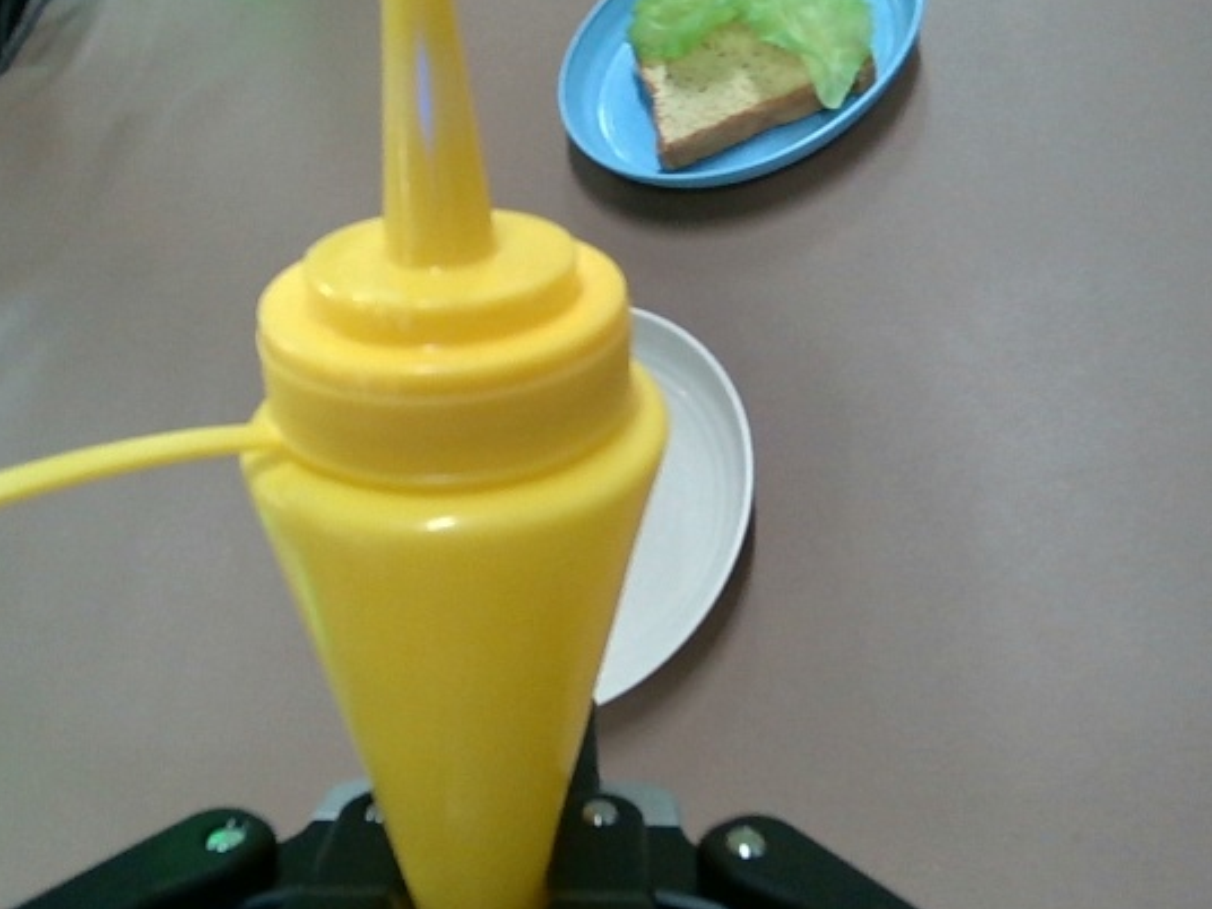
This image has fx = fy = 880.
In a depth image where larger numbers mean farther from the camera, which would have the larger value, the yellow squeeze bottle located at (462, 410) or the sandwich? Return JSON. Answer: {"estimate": "the sandwich"}
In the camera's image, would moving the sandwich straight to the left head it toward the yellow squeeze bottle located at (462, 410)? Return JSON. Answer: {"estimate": "yes"}
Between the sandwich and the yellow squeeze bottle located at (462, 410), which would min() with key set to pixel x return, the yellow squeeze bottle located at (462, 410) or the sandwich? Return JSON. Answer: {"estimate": "the yellow squeeze bottle"}
